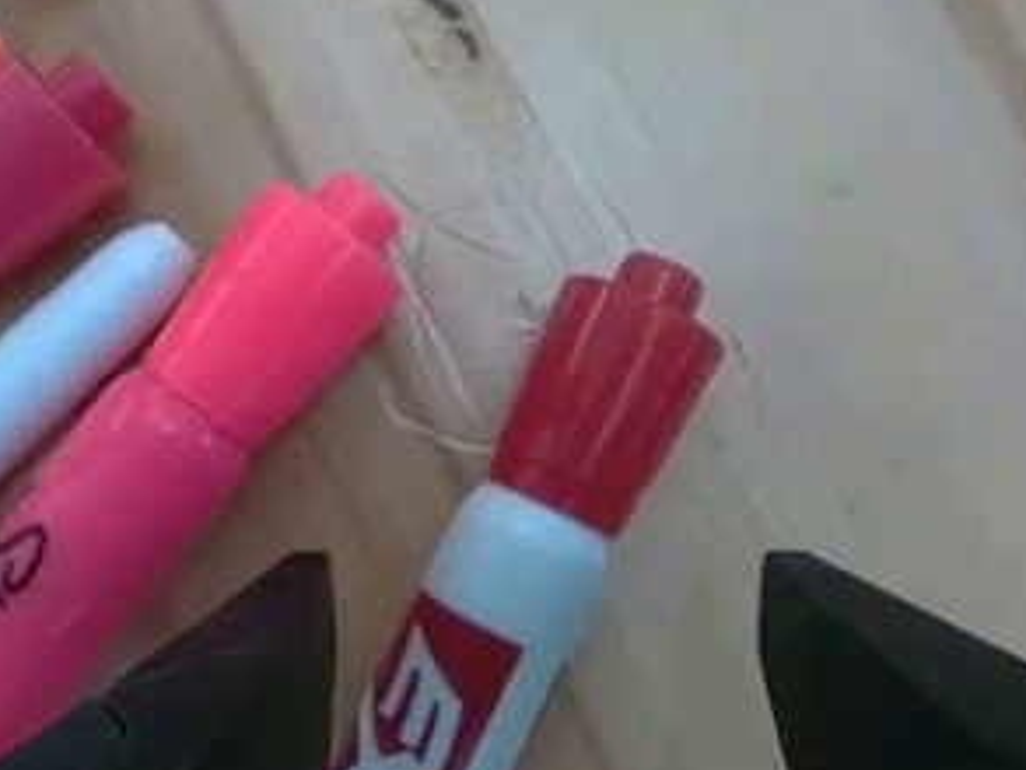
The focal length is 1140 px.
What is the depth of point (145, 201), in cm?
12.9
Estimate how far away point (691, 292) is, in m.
0.12
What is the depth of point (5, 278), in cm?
12.8
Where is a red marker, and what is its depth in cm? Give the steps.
Location: (523, 565)
Opposite edges: (410, 607), (557, 679)
Size in pixels = √((557 − 410)² + (679 − 607)²) = 164 px
Physical size ≈ 1.7 cm
Distance = focal length × physical size / size in pixels = 1140 × 1.7 / 164 = 11.8 cm
